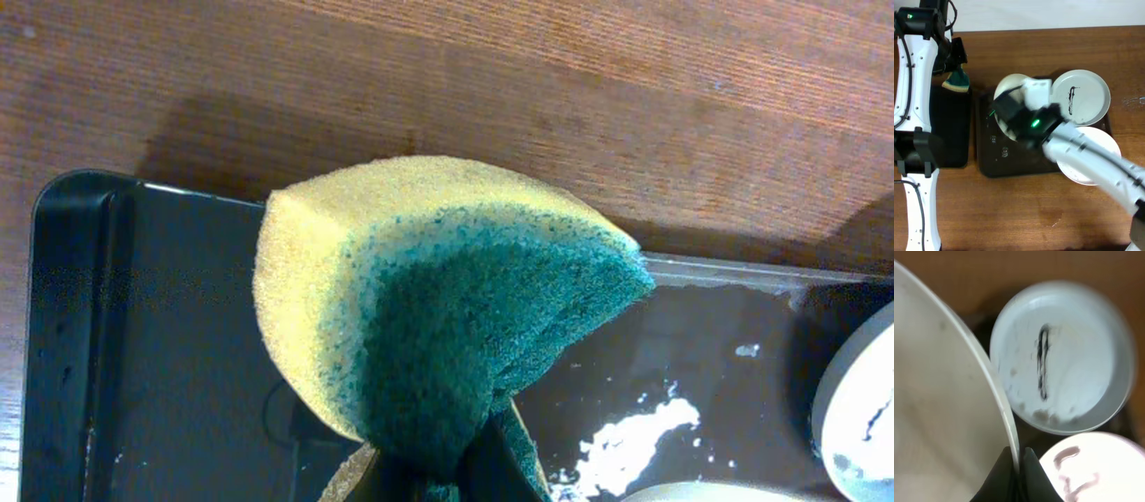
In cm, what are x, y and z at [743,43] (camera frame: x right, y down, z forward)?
(16.4, -11.6, 25.0)

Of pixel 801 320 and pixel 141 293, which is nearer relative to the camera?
pixel 141 293

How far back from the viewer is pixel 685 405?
0.295 metres

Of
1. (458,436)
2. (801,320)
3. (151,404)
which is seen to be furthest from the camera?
(801,320)

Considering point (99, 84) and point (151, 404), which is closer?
point (99, 84)

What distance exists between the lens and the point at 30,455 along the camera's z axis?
20.8 centimetres

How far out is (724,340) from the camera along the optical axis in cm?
28.8

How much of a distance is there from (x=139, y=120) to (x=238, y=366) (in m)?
0.135

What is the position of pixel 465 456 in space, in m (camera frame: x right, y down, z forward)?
(0.002, 0.030, 0.066)

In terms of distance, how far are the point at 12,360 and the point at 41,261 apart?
0.088 metres

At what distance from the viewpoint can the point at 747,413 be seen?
0.994ft

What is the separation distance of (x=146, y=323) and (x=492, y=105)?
216 mm

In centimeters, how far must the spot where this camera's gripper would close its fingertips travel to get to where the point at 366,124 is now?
17.5

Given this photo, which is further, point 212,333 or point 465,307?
point 212,333

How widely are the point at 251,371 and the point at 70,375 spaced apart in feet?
0.280

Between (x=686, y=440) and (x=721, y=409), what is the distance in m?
0.031

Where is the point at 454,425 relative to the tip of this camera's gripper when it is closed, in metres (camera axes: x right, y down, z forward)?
(0.002, -0.006, -0.022)

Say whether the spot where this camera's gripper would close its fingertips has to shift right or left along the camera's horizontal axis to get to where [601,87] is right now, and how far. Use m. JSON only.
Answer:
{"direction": "right", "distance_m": 0.083}

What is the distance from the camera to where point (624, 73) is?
0.804 ft

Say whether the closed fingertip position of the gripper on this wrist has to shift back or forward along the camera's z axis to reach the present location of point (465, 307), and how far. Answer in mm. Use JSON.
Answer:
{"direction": "back", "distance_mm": 23}

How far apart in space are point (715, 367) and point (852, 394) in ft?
0.337

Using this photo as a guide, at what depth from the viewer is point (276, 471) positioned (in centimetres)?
26.6

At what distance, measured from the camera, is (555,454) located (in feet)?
0.951

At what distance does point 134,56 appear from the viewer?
0.698ft

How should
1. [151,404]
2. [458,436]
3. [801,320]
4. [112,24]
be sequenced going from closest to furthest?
1. [458,436]
2. [112,24]
3. [151,404]
4. [801,320]

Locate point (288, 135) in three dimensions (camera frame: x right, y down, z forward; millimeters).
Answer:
(-82, -59, 229)

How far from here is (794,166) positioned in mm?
270
